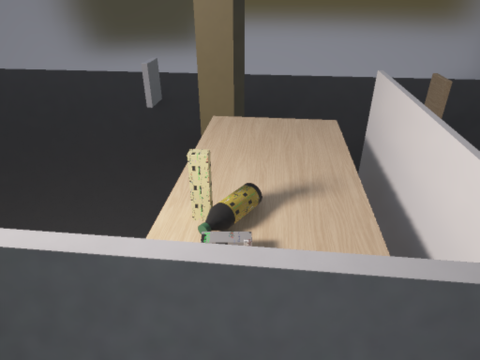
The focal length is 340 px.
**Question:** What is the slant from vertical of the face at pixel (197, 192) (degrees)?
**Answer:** 0 deg.

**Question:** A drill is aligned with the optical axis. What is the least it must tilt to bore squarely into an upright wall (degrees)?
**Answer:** 29 deg.

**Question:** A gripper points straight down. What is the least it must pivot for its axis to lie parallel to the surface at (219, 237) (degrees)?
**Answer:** 88 deg.

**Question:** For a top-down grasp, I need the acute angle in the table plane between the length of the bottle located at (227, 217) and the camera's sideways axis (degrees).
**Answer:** 54 deg.

